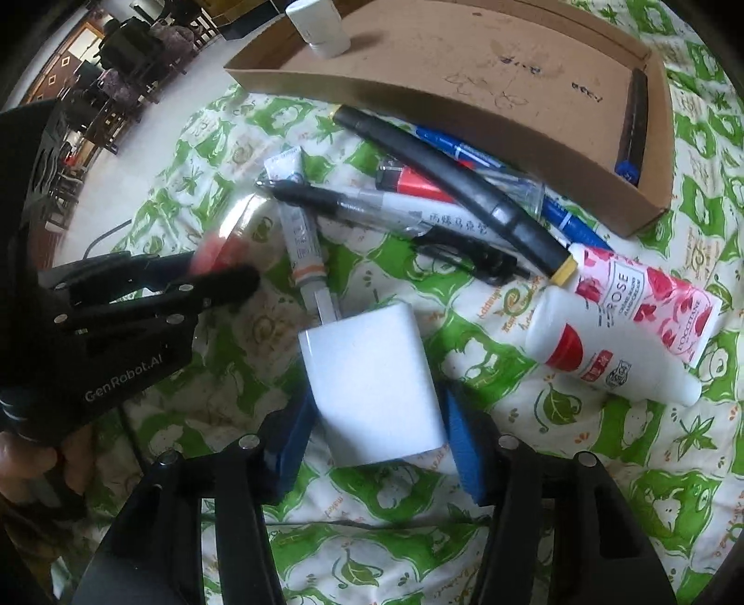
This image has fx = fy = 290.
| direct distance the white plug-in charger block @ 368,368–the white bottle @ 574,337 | 2.8 inches |
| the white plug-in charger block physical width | 1.6 inches |
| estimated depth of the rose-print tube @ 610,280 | 3.2 inches |
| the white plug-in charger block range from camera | 3.8 inches |
